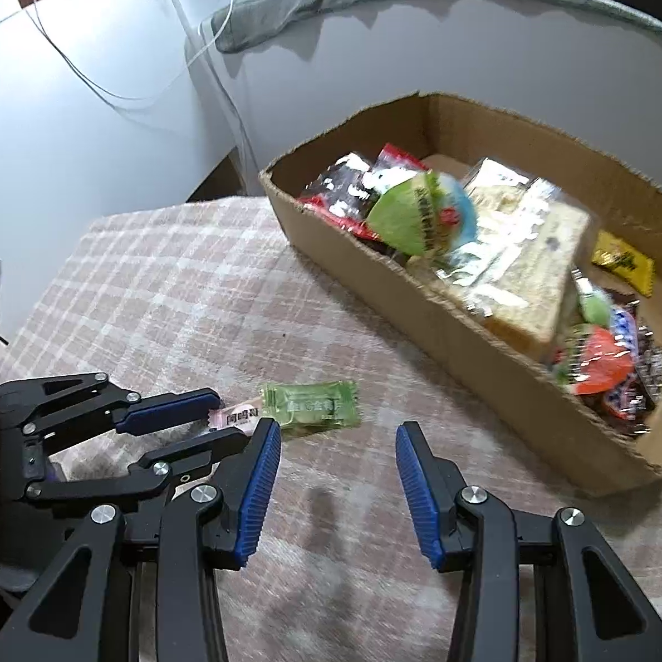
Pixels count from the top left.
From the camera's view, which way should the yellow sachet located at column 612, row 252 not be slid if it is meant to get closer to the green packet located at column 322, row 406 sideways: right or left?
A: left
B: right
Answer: B
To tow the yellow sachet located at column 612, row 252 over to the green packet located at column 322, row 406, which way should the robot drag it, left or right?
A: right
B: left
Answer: B
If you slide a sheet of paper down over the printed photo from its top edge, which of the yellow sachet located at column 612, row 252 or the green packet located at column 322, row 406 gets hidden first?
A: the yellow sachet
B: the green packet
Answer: A
